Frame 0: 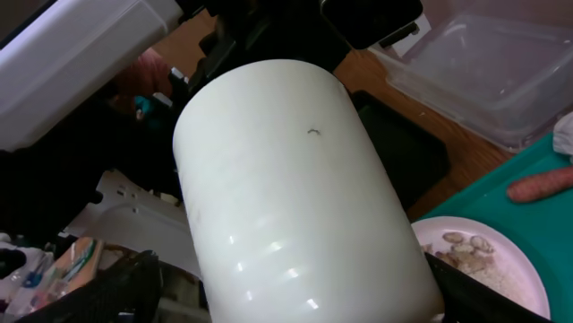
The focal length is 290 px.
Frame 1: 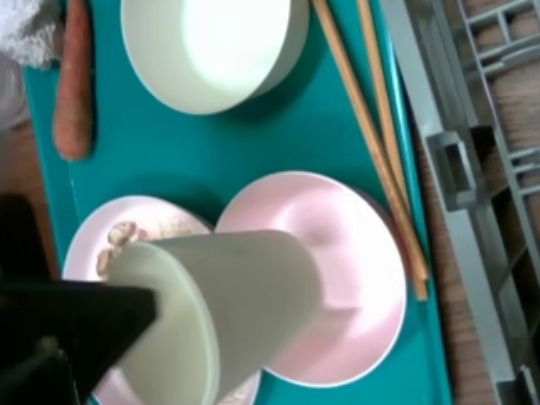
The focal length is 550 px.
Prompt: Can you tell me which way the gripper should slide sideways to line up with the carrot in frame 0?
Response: Right

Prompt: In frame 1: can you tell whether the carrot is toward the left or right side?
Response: Left

